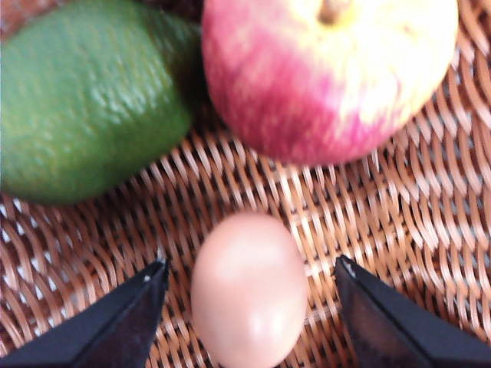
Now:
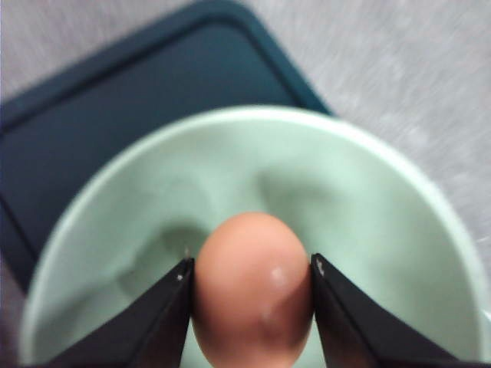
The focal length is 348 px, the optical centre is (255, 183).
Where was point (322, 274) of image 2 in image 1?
on the gripper
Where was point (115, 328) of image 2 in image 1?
on the gripper
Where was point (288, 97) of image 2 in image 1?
out of view
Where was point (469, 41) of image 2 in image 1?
out of view
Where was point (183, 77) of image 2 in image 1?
out of view
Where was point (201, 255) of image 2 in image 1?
moved
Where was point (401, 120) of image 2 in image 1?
out of view
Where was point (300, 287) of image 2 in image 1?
moved
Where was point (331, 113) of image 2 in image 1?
out of view
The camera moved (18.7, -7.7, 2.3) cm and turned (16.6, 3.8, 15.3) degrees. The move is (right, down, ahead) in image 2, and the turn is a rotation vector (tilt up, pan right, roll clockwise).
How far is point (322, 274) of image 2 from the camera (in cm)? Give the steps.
Match in image 1: it moves with the camera, so can't triangulate
Depth by eye ≈ 10.9 cm
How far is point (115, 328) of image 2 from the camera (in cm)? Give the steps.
Match in image 1: it moves with the camera, so can't triangulate
Depth by eye ≈ 8.1 cm
